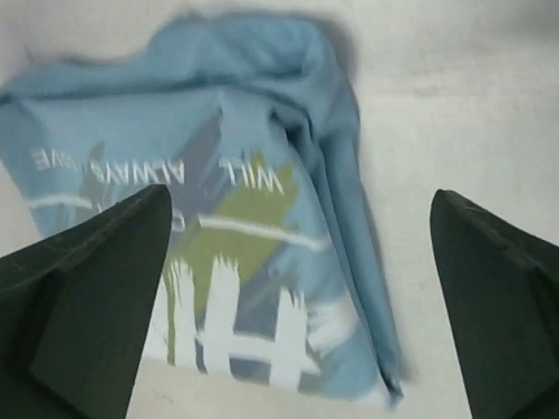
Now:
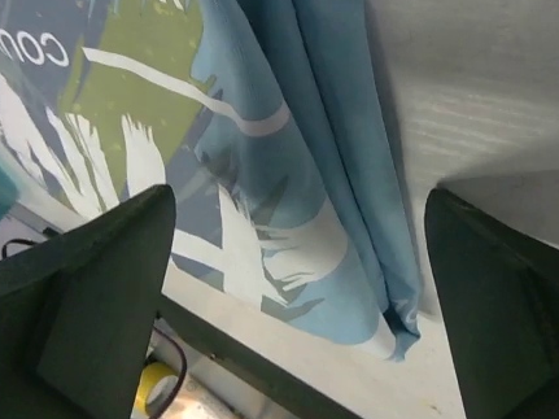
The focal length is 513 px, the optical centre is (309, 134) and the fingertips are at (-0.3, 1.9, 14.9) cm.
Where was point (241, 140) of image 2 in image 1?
[306, 256]
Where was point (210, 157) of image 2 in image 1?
[279, 272]
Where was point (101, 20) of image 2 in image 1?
[219, 202]
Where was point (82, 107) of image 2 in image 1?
[186, 256]
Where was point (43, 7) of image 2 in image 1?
[178, 198]
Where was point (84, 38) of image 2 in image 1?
[202, 214]
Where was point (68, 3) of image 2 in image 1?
[198, 195]
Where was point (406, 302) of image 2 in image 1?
[391, 368]
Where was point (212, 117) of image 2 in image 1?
[287, 247]
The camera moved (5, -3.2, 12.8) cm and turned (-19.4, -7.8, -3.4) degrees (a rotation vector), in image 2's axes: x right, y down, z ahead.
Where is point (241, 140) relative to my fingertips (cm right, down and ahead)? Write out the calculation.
In image 1: (306, 256)
Lens distortion: small
With the camera's turn undone = (306, 256) rotated by (19.4, 7.8, 3.4) degrees = (374, 82)
Shift in x = 374 − 241 = 133 px
Pixels from centre = 374 − 309 = 65 px
Depth = (focal length × move right − pixels from centre × move ahead) ÷ shift = (513 × 5 − 65 × 12.8) ÷ 133 = (2565 − 832) ÷ 133 = 1733 ÷ 133 = 13.0 cm
Right of the camera = (x − centre x) × depth ÷ focal length = (241 − 309) × 13.0 ÷ 513 = -1.7 cm
Down from the camera = (y − centre y) × depth ÷ focal length = (140 − 134) × 13.0 ÷ 513 = 0.2 cm
From the fingertips = (right, down, depth) − fingertips = (-1.7, 0.2, 13.0) − (-0.3, 1.9, 14.9) = (-1.4, -1.7, -1.9) cm
Would closing now pinch that exact spot? no
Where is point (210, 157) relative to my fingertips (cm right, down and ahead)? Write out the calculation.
In image 1: (279, 272)
Lens distortion: small
With the camera's turn undone = (279, 272) rotated by (19.4, 7.8, 3.4) degrees = (347, 95)
Shift in x = 347 − 210 = 137 px
Pixels from centre = 347 − 309 = 38 px
Depth = (focal length × move right − pixels from centre × move ahead) ÷ shift = (513 × 5 − 38 × 12.8) ÷ 137 = (2565 − 486.4) ÷ 137 = 2078.6 ÷ 137 = 15.2 cm
Right of the camera = (x − centre x) × depth ÷ focal length = (210 − 309) × 15.2 ÷ 513 = -2.9 cm
Down from the camera = (y − centre y) × depth ÷ focal length = (157 − 134) × 15.2 ÷ 513 = 0.7 cm
From the fingertips = (right, down, depth) − fingertips = (-2.9, 0.7, 15.2) − (-0.3, 1.9, 14.9) = (-2.6, -1.2, 0.3) cm
Would closing now pinch that exact spot? maybe
